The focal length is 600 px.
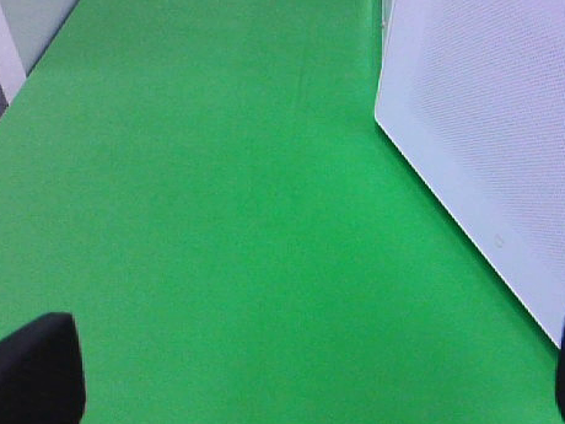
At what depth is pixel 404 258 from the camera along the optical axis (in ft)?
1.47

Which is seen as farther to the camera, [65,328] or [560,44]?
[560,44]

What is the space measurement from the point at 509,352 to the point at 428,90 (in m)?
0.19

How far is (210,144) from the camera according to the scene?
1.748 ft

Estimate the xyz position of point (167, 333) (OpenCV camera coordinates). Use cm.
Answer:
(-7.6, 8.1, 41.4)

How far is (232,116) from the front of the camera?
1.825 feet

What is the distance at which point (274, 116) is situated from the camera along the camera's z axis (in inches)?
21.85

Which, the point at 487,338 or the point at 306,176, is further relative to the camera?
the point at 306,176

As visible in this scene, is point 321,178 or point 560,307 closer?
point 560,307

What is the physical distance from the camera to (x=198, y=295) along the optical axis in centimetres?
43.3

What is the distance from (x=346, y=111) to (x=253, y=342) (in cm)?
24.8

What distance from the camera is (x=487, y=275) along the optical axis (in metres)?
0.44

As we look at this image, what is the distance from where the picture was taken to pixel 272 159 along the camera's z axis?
520 mm

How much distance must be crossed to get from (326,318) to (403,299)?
5.7 centimetres

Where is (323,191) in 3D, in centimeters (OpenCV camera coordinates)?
(3.4, -1.7, 49.4)

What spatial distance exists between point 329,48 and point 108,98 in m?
0.23

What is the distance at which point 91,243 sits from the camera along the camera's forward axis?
0.47m

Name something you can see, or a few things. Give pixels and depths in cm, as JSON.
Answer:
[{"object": "door", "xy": [547, 113], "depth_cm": 33.0}]
